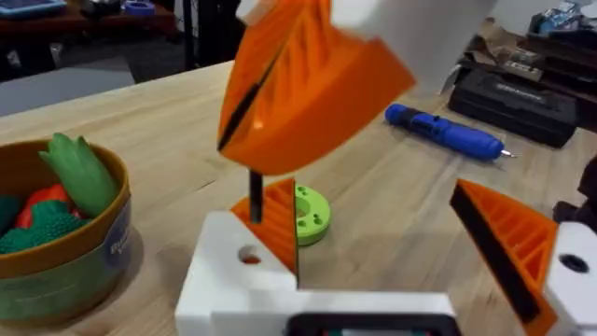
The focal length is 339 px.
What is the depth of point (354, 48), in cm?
7.9
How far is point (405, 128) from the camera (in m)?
0.617
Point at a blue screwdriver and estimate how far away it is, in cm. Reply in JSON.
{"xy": [448, 131], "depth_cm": 56.2}
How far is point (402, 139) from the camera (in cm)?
59.2
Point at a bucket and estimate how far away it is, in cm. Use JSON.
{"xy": [65, 279], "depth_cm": 23.2}
